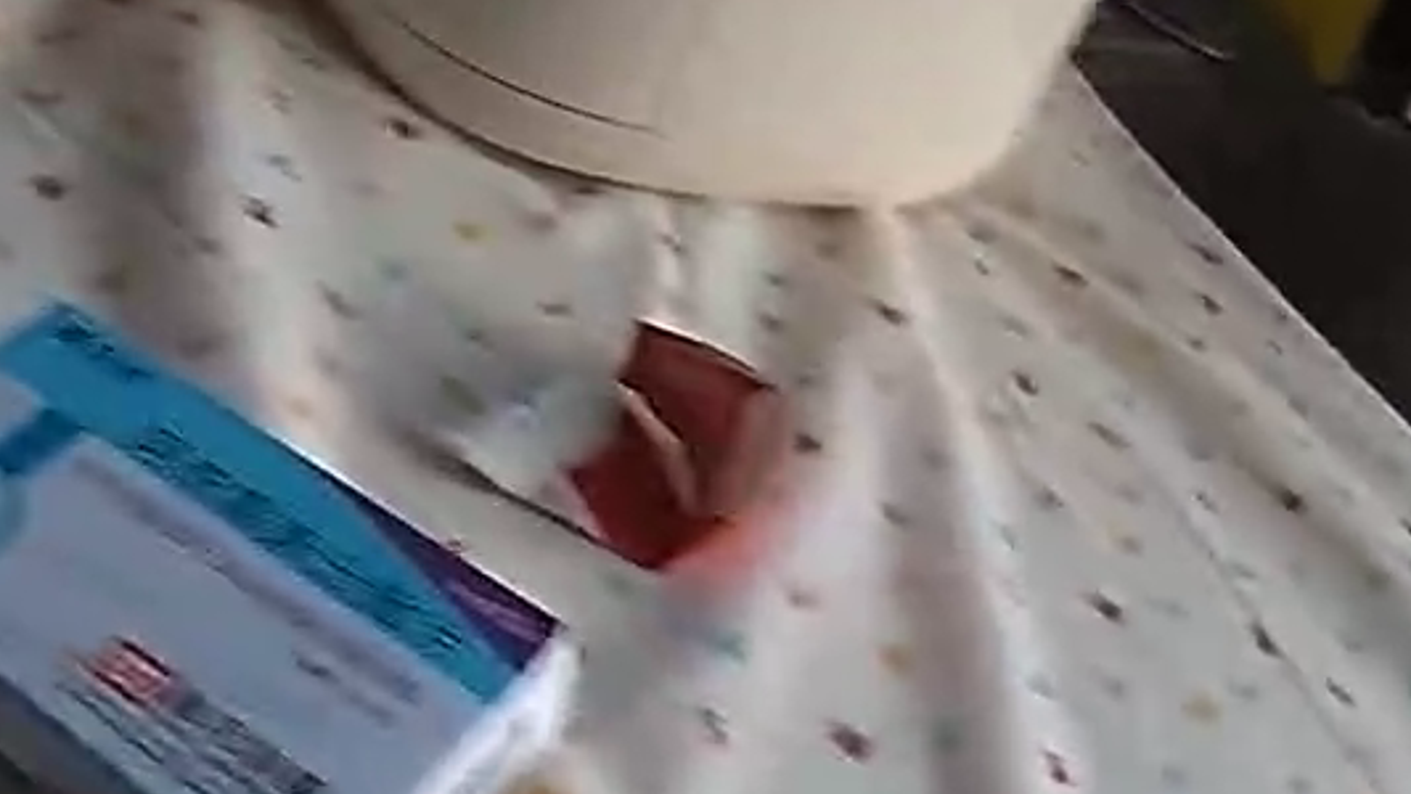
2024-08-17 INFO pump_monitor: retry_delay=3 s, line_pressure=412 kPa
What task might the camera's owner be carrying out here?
It may be picking up or tidying items on a cloth-covered surface, though the blurry view doesn't make the task certain.

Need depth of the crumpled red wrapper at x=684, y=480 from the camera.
~12.1 inches.

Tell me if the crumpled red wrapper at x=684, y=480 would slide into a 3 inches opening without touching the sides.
Yes.

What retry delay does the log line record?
The log line records a retry delay of 3 s.

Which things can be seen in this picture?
There is a patterned cloth, a large cream-coloured rounded object, a small red wrapper-like item, and a printed box in blue, white and purple.

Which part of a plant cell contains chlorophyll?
The chloroplast

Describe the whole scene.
A pale cloth with small scattered coloured marks covers a surface, with wrinkles running across it. Several objects rest on the cloth, including a cream rounded one at the top, a small red one near the middle and a blue and white box at the lower left. The picture is blurry, and the area beyond the cloth at the upper right is dark.

